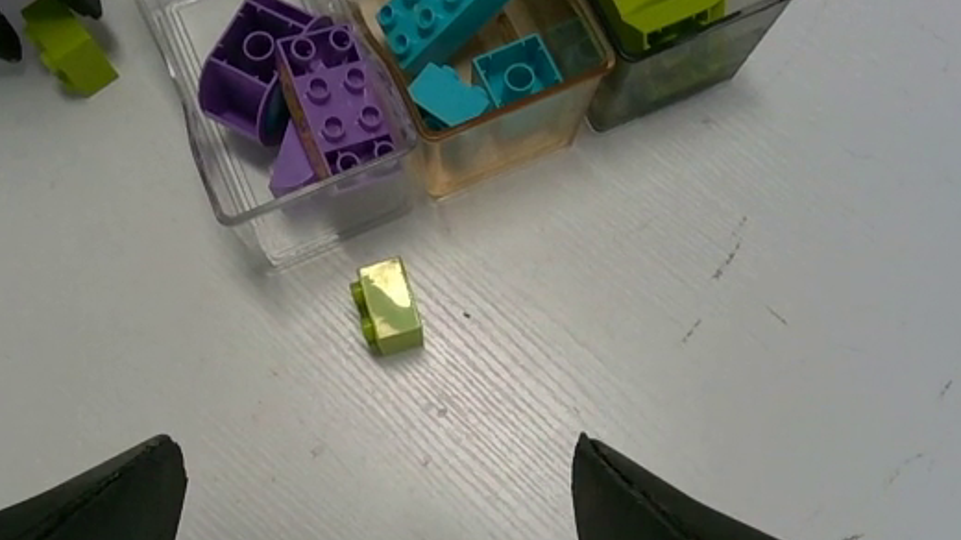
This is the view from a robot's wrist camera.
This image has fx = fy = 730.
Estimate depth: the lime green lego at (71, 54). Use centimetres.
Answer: 32.2 cm
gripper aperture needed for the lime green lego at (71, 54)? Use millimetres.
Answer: 25 mm
